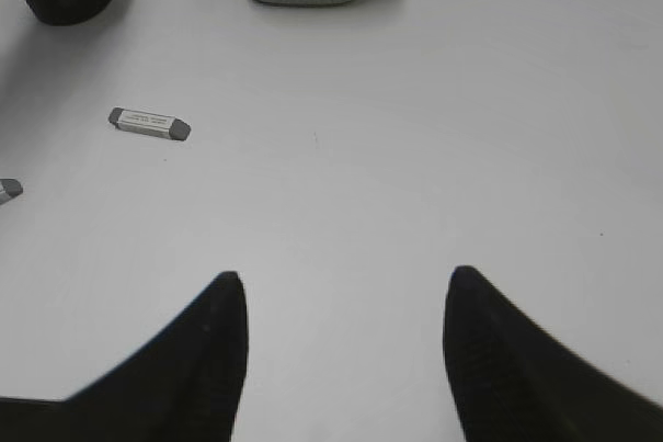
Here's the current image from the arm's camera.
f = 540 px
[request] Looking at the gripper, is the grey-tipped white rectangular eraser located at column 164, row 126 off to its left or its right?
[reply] Left
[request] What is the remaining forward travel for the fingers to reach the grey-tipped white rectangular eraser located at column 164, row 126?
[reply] 327 millimetres
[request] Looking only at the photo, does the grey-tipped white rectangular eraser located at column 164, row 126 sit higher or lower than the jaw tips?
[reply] Higher
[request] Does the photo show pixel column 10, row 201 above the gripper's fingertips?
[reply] Yes
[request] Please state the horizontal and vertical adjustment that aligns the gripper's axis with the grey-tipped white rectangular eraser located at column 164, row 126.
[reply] Left: 142 millimetres / down: 54 millimetres
